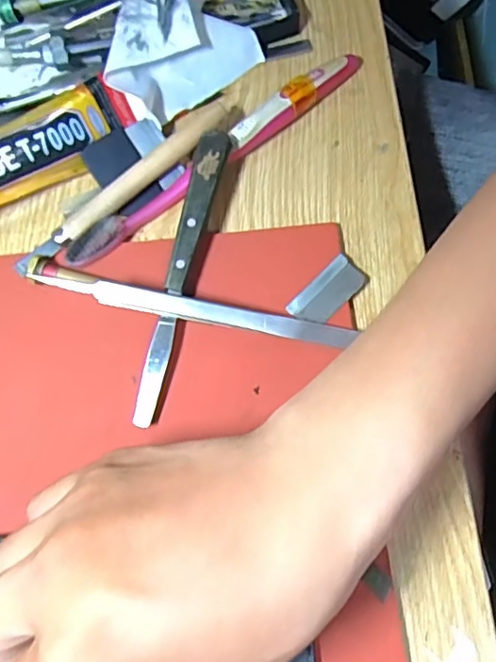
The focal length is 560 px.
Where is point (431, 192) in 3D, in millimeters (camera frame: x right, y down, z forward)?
(121, -91, 365)

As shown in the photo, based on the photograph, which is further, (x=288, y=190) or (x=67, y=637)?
(x=288, y=190)

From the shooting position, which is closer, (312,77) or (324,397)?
(324,397)

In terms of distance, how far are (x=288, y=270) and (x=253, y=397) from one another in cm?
6.6

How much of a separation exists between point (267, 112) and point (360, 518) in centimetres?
20.8

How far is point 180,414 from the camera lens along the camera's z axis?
255 millimetres

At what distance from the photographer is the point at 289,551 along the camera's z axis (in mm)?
165

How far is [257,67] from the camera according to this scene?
0.316 m

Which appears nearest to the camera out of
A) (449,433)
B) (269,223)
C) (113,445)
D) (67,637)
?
(67,637)

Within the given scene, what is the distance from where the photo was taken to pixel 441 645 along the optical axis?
0.225 meters

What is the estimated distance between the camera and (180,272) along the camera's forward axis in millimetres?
262

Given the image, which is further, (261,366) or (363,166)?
(363,166)

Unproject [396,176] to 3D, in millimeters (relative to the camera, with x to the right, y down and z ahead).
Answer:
(79, -82, 294)

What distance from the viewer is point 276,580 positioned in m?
0.163

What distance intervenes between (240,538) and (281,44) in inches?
10.87

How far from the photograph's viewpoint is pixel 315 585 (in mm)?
165

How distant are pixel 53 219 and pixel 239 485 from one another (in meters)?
0.187

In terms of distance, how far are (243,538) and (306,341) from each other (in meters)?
0.112

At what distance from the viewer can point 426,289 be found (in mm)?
207

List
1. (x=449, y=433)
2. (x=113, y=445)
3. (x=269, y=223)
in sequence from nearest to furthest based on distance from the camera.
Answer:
1. (x=449, y=433)
2. (x=113, y=445)
3. (x=269, y=223)

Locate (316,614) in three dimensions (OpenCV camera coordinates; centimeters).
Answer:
(2.0, 8.4, 16.6)

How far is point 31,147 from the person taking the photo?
274 mm

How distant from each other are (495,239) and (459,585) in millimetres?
143
